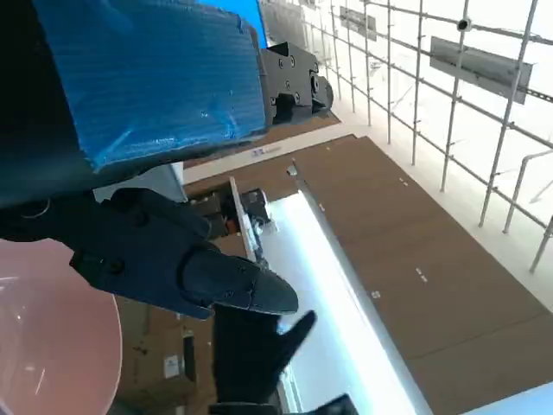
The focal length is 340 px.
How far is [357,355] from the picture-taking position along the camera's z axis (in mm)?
2150

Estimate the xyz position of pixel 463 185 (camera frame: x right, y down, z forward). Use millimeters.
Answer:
(1760, -227, 3148)

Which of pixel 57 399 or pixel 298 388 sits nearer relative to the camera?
pixel 57 399

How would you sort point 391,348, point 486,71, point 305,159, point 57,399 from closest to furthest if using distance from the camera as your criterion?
point 57,399
point 391,348
point 486,71
point 305,159

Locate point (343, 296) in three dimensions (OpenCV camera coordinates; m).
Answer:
(0.501, 0.636, 2.494)

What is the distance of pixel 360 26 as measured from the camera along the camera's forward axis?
4.147m

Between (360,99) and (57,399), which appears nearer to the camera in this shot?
(57,399)

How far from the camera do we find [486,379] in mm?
1774

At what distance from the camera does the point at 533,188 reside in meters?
2.591

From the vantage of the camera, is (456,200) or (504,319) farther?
(456,200)

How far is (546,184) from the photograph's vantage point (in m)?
2.488

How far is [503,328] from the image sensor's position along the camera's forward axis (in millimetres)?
1969

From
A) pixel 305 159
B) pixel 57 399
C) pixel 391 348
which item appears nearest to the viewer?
pixel 57 399

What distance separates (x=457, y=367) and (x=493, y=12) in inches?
99.85

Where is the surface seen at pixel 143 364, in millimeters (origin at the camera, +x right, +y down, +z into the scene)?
(-808, 951, 2067)

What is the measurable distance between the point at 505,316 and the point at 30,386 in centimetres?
240.9

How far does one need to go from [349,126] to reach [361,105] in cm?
43.6

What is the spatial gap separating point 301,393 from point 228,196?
182.0cm

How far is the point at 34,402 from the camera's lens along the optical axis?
26.8cm

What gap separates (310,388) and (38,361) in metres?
2.044

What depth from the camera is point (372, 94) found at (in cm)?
425.1

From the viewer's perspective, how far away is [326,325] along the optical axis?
2345 mm

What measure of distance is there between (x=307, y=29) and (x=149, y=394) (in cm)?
523.8
